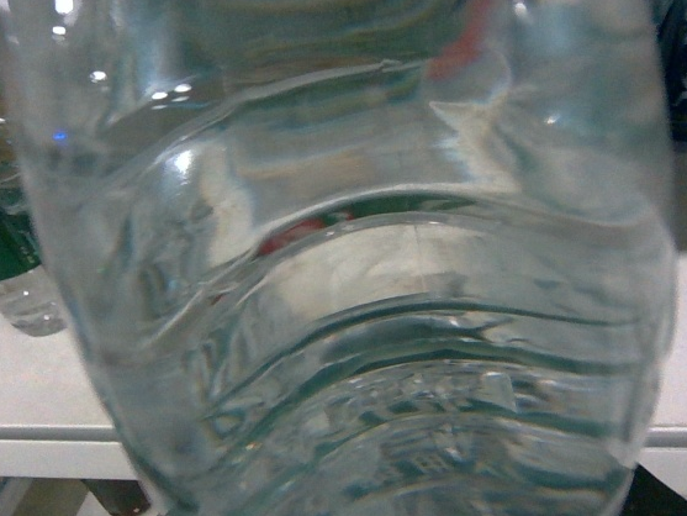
Find the distance between the surface at [63, 457] and the surface at [671, 54]. Answer in mm. Format: JSON
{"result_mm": 537}
Find the distance between the surface at [685, 462] and the surface at [25, 452]. Answer in mm. Format: JSON
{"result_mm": 381}
Find the distance between the surface at [28, 233] and the surface at [0, 327]. Answer in mm. Format: JSON
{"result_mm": 123}
Need the closer of the surface at [63, 457] and the surface at [0, 327] to the camera. Format: JSON
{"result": "surface at [63, 457]"}
Camera distance of the surface at [52, 430] in mm? Format: JSON
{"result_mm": 309}
Relative to the camera, is the surface at [25, 452] nearer than the surface at [671, 54]? Format: JSON
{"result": true}
